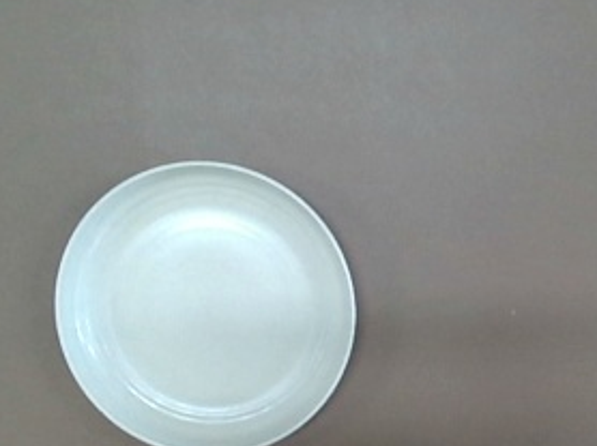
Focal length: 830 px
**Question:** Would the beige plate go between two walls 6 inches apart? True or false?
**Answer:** False

